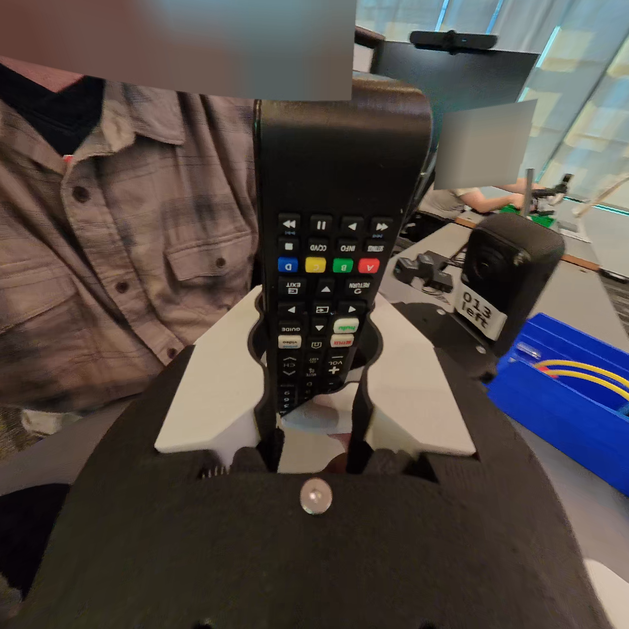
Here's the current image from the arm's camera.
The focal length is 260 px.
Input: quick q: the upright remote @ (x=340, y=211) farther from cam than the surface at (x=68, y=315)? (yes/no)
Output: No.
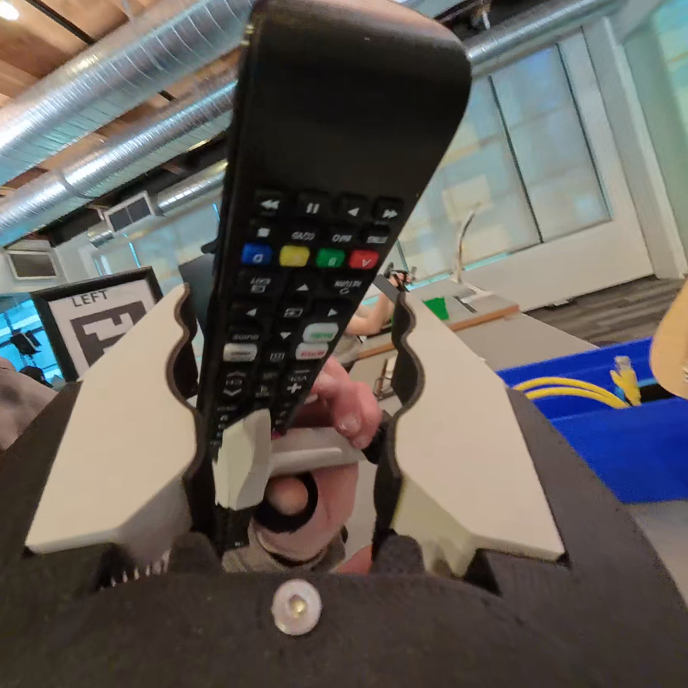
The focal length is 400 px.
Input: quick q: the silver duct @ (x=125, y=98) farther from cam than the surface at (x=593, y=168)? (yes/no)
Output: No.
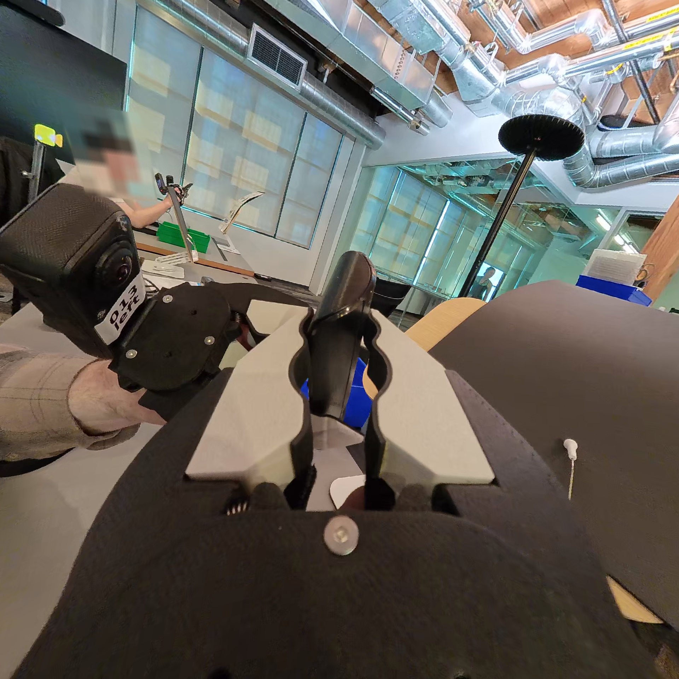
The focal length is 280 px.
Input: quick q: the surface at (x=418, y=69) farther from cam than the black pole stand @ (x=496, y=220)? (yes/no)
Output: Yes.
